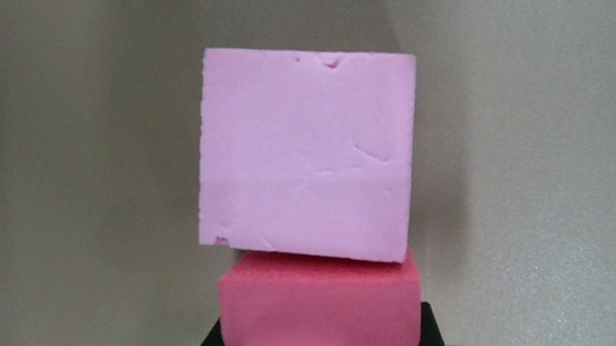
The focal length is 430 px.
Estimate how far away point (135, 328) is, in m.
0.207
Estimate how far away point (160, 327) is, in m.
0.204
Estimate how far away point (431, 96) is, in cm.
17.9
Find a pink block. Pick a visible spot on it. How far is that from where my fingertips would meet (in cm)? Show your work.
Where the fingertips would meet: at (328, 319), depth ≈ 16.4 cm
Pink block: at (306, 132), depth ≈ 12.5 cm
Ahead = object depth - fingertip depth = 12.5 - 16.4 = -3.9 cm
Right of the fingertips ≈ -0.4 cm
Down from the fingertips ≈ -6.8 cm
Straight-line distance = √(ahead² + right² + down²) = √((-3.9)² + (-0.4)² + (-6.8)²) = 7.8 cm
